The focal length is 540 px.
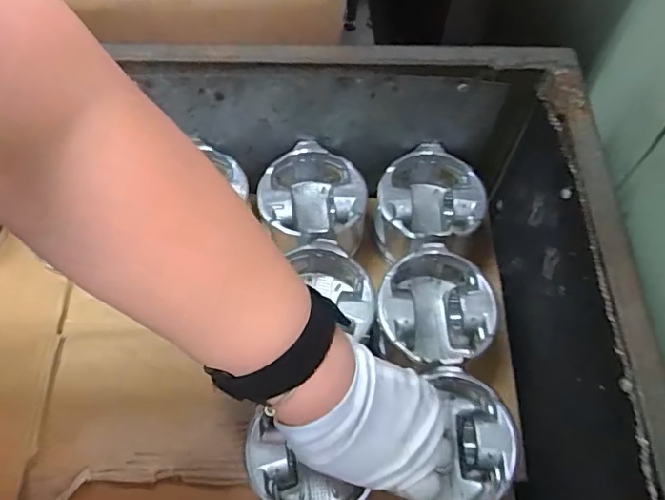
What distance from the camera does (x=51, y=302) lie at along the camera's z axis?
521 millimetres

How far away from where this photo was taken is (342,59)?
440mm

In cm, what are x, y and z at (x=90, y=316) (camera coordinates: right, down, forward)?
(-23.1, 6.3, 51.7)

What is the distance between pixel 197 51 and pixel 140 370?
283mm

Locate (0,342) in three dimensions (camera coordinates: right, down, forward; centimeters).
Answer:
(-31.8, 8.8, 51.9)

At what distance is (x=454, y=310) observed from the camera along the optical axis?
0.479 meters

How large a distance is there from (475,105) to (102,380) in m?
0.415

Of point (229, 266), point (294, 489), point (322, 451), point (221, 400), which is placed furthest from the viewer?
point (221, 400)

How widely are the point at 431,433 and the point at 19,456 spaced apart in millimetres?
351

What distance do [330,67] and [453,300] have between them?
22.5 cm

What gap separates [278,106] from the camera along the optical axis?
1.569ft

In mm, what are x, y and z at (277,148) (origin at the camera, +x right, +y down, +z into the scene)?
(-54, -100, 532)

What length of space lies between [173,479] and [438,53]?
41.8cm

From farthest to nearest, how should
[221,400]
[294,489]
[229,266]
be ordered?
[221,400] → [294,489] → [229,266]

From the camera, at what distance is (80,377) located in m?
0.489

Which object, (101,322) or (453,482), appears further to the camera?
(101,322)

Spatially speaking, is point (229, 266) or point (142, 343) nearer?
point (229, 266)

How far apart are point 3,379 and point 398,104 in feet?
1.449

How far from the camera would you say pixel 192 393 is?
1.589 feet

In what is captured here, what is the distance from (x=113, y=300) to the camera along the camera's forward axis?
0.832 feet

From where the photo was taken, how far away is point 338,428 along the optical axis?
32.1cm

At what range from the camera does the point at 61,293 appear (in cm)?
52.6

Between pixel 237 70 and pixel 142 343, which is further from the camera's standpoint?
pixel 142 343
